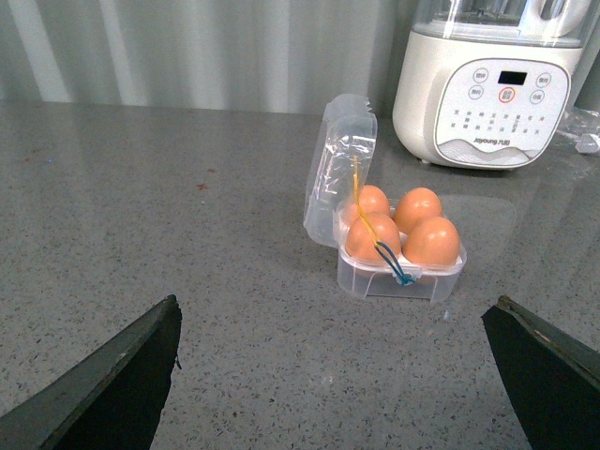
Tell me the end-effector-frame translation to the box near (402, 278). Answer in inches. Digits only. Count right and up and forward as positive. 2.7, -4.0, 5.7
